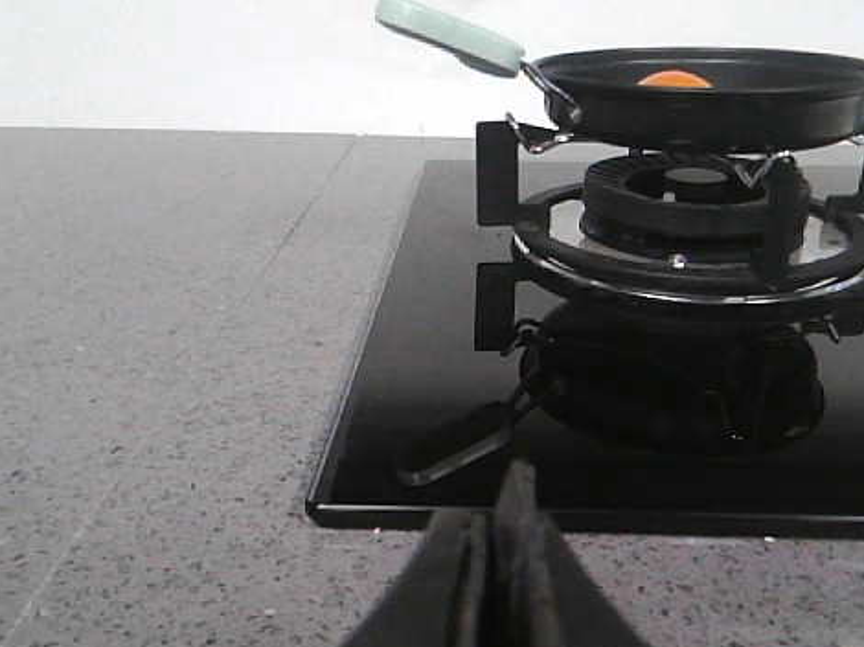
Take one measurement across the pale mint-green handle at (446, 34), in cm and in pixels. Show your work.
True span ~ 6.3 cm
Edges: (378, 5), (521, 67)
Span in pixels = sqrt((521 - 378)**2 + (67 - 5)**2) = 156 px
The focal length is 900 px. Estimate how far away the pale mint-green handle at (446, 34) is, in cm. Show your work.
Depth = focal length * true span / span in pixels = 900 * 6.3 / 156 = 36.3 cm
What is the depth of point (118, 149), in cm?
64.7
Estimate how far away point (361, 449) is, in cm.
27.8
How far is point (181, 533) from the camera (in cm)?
24.4
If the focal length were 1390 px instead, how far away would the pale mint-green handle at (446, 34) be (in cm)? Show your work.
Depth = focal length * true span / span in pixels = 1390 * 6.3 / 156 = 56.1 cm
